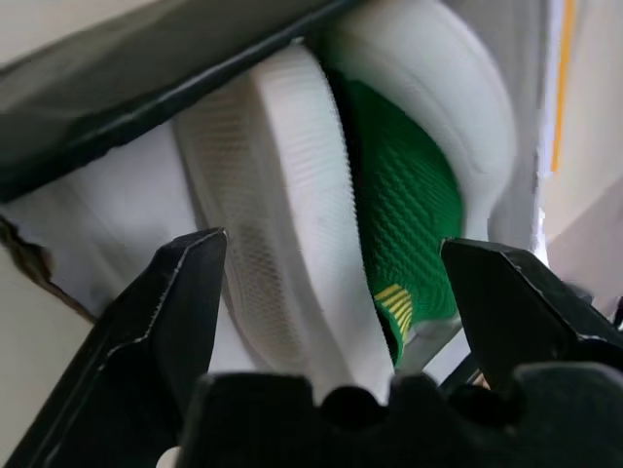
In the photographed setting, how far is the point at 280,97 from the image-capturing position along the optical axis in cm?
7.9

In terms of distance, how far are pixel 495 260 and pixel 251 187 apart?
0.188 ft

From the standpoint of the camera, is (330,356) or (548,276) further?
(330,356)

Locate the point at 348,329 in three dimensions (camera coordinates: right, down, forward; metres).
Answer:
(0.011, 0.026, 0.105)

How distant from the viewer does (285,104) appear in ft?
0.261

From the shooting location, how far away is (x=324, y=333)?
10.3 cm

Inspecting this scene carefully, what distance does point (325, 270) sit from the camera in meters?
0.095

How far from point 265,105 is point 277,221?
0.028 m

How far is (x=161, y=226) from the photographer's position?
0.120 m

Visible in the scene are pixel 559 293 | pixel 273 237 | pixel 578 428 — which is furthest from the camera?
pixel 273 237

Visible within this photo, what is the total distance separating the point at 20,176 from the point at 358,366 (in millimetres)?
90

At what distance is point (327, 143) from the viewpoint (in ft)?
0.289

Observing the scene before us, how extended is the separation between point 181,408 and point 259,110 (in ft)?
0.191

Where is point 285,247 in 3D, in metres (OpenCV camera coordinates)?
(-0.005, 0.003, 0.095)

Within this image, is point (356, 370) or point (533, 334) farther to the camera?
point (356, 370)

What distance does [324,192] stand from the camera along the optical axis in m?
0.090

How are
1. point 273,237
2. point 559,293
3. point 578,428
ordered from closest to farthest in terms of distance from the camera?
1. point 578,428
2. point 559,293
3. point 273,237

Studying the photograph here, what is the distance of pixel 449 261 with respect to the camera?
9.5 centimetres

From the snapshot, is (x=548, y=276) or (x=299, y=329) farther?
(x=299, y=329)

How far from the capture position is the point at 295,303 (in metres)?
0.104

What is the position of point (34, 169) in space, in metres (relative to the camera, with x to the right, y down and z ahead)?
(-0.047, -0.011, 0.066)

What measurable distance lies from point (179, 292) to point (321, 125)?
0.047 meters

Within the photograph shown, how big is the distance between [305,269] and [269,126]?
0.114 feet
